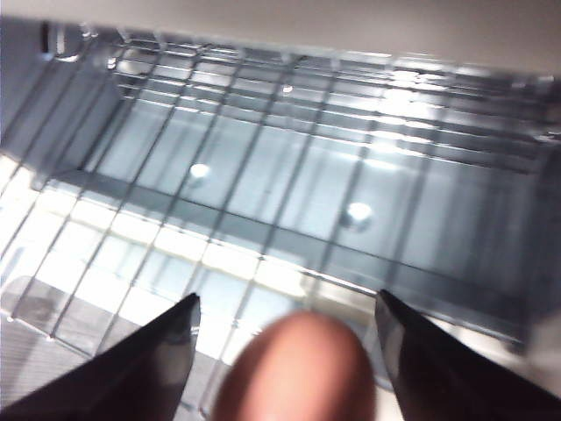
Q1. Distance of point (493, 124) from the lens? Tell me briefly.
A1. It's 213 millimetres away.

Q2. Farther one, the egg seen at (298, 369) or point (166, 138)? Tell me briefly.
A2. Point (166, 138), it's more distant.

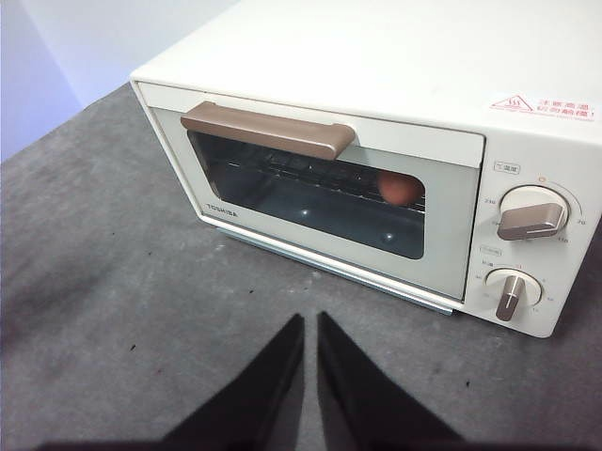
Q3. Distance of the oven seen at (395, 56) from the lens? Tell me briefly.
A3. It's 298 millimetres away.

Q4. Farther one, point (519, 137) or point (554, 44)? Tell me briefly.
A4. Point (554, 44), it's more distant.

